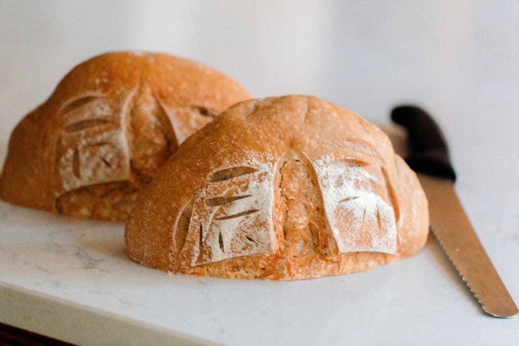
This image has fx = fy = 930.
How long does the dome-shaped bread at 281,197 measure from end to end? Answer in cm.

18.8

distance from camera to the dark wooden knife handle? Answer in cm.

88.5

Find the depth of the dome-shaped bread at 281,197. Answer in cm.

60.6

